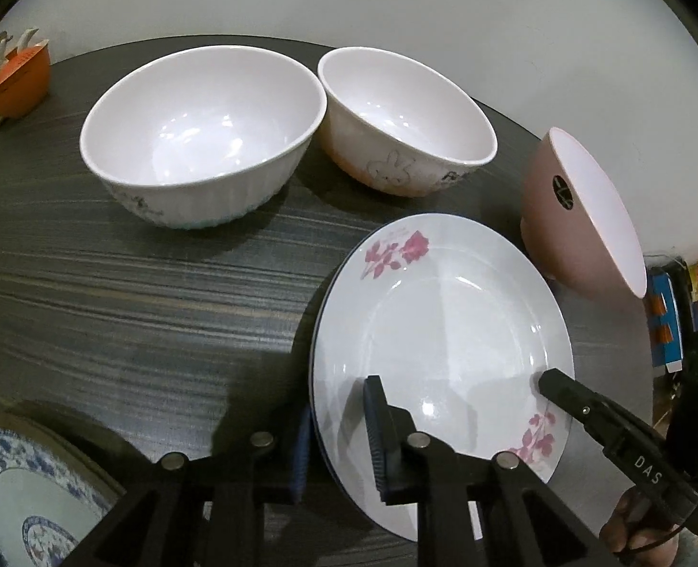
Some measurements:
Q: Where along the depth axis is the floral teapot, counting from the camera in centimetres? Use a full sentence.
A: I can't tell, because I don't see any floral teapot.
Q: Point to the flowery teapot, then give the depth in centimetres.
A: I can't see the flowery teapot here.
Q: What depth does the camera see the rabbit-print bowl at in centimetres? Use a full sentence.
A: The camera sees the rabbit-print bowl at a depth of 18.1 cm.
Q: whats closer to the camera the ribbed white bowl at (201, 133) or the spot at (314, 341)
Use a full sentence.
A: Between the ribbed white bowl at (201, 133) and the spot at (314, 341), the one closer to the camera is the spot at (314, 341).
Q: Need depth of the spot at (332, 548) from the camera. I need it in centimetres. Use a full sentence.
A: The estimated depth of the spot at (332, 548) from the camera is 10.0 cm.
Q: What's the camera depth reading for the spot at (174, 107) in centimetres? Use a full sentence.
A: The range from the camera to the spot at (174, 107) is 12.2 cm.
